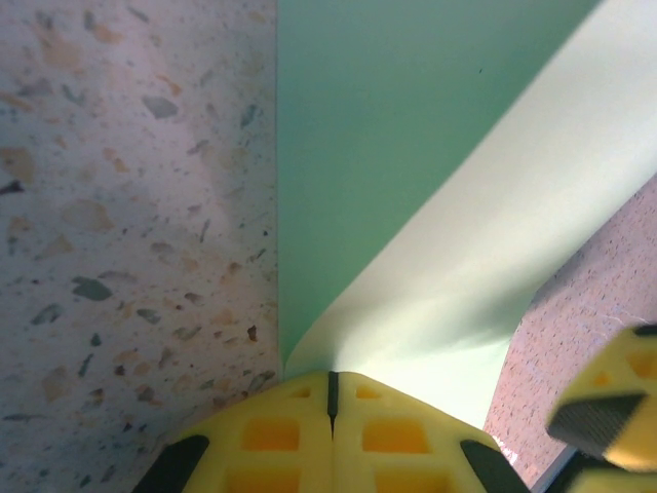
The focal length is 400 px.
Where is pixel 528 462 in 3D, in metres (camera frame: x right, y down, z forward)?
(0.128, 0.138, 0.252)

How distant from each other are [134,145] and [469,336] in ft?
0.380

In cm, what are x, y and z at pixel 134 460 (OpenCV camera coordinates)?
(-3.4, 3.7, 6.9)

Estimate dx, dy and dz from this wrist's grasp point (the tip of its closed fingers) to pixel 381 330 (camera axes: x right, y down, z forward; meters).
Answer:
(0.012, -0.013, 0.006)

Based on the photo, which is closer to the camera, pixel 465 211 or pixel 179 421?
pixel 179 421

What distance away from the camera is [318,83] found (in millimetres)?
65

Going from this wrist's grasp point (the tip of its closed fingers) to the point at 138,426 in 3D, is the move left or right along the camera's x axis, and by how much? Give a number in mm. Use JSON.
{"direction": "left", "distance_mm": 33}

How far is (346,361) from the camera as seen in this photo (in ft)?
0.313

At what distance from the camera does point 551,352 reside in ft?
0.661

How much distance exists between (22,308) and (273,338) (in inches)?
1.63

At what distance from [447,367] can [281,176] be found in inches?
3.66

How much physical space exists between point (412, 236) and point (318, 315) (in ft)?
0.095

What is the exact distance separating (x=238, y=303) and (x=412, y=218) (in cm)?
4.3

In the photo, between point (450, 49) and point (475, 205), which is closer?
point (450, 49)

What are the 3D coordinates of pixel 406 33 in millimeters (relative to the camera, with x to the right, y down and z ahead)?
(14, -38, 71)

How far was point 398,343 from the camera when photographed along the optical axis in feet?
0.349

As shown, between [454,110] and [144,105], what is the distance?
6.3 cm

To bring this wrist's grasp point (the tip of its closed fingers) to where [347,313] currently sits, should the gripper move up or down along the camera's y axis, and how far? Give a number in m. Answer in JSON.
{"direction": "up", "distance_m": 0.019}

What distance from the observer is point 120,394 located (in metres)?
0.063

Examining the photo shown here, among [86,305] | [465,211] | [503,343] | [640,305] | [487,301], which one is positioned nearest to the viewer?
[86,305]

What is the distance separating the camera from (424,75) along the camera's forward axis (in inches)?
3.05

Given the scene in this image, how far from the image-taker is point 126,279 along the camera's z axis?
57 millimetres

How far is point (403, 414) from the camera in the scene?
0.227 feet

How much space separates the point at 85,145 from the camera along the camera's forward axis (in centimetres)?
4.9

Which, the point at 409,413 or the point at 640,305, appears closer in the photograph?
the point at 409,413

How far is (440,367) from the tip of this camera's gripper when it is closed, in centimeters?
4.9

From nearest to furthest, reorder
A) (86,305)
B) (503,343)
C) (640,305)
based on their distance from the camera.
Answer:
1. (86,305)
2. (503,343)
3. (640,305)
